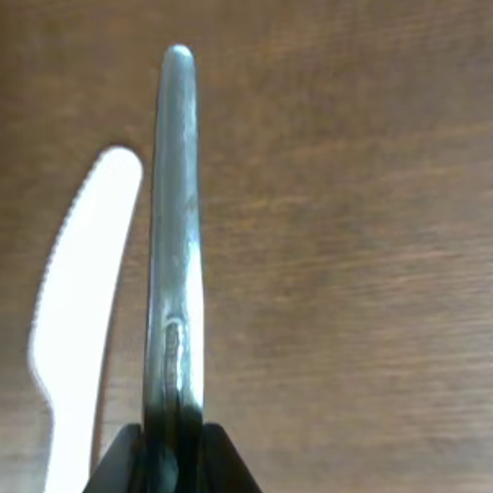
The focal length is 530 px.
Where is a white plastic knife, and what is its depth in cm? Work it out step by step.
Location: (79, 285)
Opposite edges: (30, 341), (103, 354)
Size in pixels = √((103 − 30)² + (354 − 341)²) = 74 px
Physical size ≈ 2.3 cm
Depth = focal length × physical size / size in pixels = 530 × 2.3 / 74 = 16.5 cm
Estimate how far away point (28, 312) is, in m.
0.16
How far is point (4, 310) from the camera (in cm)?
16.3
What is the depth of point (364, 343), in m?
0.14
